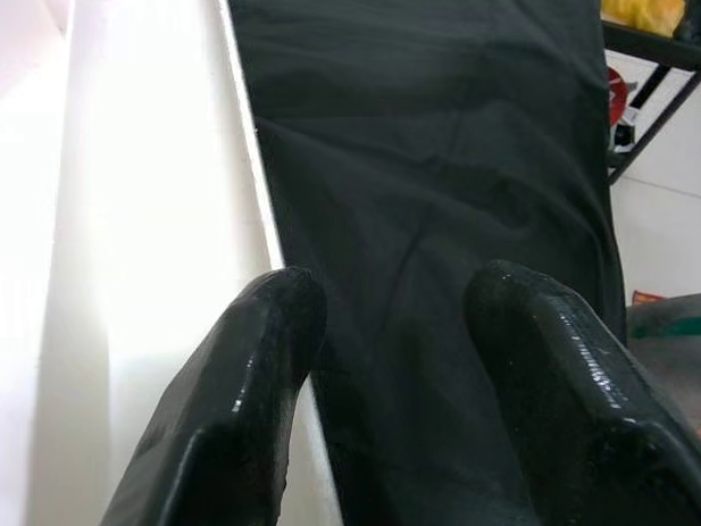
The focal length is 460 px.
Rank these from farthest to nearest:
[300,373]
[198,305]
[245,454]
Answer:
[198,305], [300,373], [245,454]

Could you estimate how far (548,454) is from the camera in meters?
0.067

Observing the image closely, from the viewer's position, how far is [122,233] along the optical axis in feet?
0.495

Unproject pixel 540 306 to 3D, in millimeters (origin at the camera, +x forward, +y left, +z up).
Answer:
(72, -30, -7)

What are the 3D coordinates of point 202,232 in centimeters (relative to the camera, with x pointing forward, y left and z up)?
(15.5, 5.0, 1.0)

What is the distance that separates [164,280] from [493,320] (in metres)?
0.104

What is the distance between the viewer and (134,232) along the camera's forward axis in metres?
0.152

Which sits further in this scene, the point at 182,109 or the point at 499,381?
the point at 182,109

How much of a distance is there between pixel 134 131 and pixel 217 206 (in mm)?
48

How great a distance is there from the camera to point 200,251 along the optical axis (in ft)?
0.498

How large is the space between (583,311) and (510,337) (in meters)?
0.014

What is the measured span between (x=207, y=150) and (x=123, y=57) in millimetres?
65

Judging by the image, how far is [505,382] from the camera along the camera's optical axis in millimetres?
83

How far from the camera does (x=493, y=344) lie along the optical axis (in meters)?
0.088

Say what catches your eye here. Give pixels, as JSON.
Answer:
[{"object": "black rack", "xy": [662, 46]}]

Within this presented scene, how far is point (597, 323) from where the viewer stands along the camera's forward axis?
0.068 metres

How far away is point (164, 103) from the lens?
0.181m

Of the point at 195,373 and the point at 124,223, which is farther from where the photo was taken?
the point at 124,223
